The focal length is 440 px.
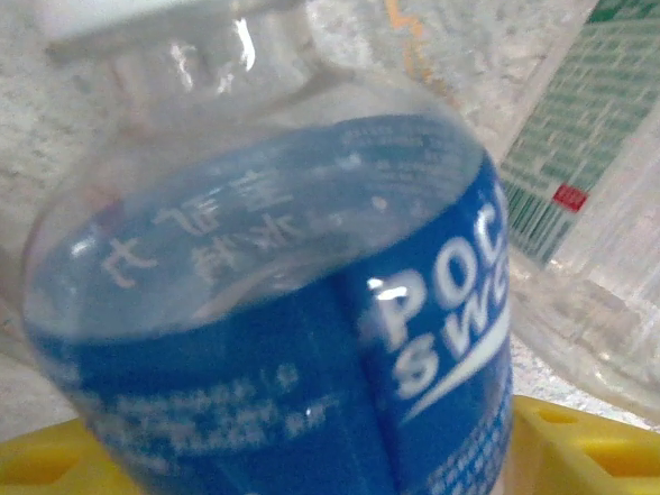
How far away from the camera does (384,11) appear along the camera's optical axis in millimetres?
86

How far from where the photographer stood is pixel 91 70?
0.079 meters

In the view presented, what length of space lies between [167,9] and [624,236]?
12.7 centimetres

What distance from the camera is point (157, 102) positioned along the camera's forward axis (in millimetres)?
84

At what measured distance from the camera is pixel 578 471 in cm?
6.1

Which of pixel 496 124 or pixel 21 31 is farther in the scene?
pixel 496 124

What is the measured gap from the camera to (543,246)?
11.2 centimetres

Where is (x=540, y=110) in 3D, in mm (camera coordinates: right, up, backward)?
(48, 31, -102)

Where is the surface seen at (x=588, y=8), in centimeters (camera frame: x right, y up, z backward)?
(5.5, 5.1, -9.4)

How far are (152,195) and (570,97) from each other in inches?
3.70

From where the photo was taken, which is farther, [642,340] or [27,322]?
[642,340]

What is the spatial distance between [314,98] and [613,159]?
6.8cm

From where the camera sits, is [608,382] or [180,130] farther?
[608,382]

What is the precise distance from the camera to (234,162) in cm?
8.3

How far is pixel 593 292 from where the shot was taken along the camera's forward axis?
0.130m

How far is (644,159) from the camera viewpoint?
0.114 m

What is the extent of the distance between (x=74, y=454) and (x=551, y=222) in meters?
0.110

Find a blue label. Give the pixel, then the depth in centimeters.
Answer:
[299, 356], 5.1 centimeters
